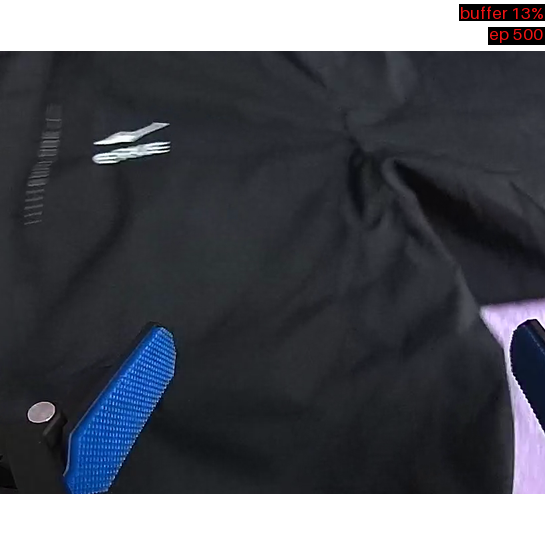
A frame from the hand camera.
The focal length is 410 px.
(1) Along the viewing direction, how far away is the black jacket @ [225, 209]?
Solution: 9.4 inches
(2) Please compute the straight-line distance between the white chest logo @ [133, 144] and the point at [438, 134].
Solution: 8.1 inches
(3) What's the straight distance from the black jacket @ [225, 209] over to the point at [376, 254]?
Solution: 3.6 inches
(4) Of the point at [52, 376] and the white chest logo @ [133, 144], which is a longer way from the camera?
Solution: The white chest logo @ [133, 144]
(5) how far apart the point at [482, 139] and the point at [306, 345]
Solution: 7.1 inches
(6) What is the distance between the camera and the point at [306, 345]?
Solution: 8.2 inches
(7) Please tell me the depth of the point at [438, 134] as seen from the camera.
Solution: 9.7 inches
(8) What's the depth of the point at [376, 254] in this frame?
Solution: 8.7 inches
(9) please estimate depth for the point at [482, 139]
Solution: 9.5 inches
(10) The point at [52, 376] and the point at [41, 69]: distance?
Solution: 9.5 inches
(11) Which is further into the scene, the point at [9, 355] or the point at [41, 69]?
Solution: The point at [41, 69]
